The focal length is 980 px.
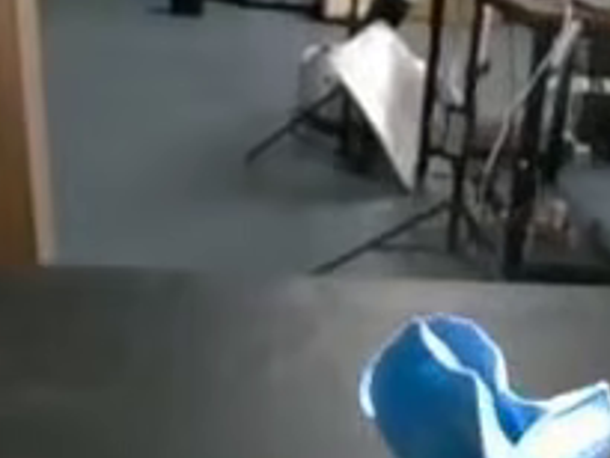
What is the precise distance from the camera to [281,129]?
11.647ft

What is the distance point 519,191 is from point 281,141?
1.491m

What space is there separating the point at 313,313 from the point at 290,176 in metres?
2.716

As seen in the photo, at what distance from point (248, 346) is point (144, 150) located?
2970 mm

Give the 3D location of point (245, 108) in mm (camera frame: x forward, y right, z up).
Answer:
(4030, -214, 471)

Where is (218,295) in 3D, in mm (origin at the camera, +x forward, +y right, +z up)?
(604, -49, -41)

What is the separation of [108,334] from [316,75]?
3425 millimetres

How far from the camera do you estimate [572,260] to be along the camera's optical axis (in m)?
2.735

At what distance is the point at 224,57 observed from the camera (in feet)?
15.831

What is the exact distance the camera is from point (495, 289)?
2.100ft

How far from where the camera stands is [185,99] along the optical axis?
4.103 meters

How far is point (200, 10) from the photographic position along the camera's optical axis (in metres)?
5.877

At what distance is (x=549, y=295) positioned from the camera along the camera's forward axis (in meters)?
0.635

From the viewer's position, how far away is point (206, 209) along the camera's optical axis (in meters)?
2.993

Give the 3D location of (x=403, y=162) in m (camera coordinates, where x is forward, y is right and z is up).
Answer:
(3.229, 0.331, 0.217)

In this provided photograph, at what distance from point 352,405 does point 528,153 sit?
1.882 meters

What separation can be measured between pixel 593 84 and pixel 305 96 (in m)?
1.153

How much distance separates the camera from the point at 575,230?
2983 mm
